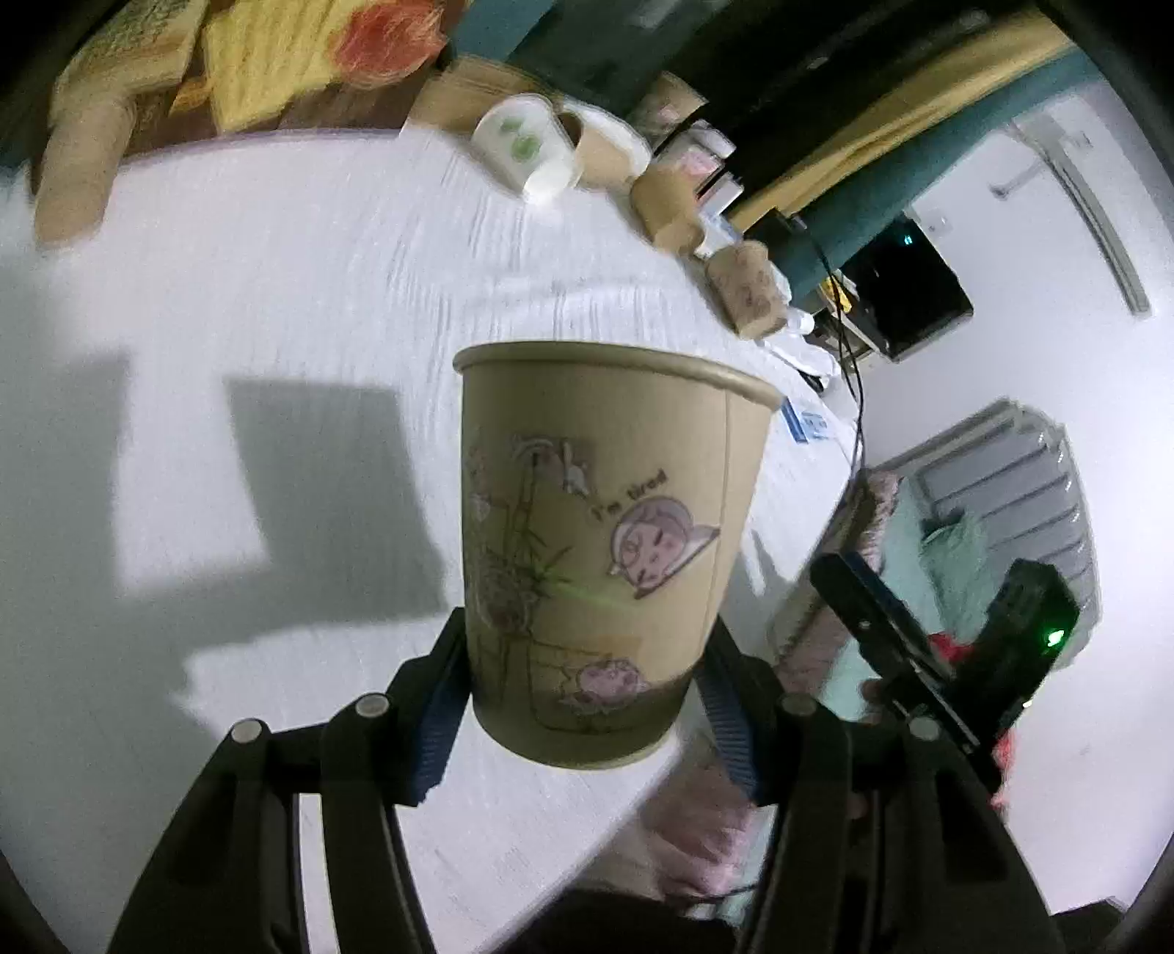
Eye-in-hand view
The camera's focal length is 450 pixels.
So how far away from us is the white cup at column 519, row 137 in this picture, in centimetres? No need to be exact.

Estimated at 27 centimetres.

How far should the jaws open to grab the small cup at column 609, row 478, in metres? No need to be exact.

Around 0.05 metres across.

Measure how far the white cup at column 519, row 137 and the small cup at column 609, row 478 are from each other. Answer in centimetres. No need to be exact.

36 centimetres or so.

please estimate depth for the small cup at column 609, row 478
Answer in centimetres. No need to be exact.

It's roughly 7 centimetres from the lens.

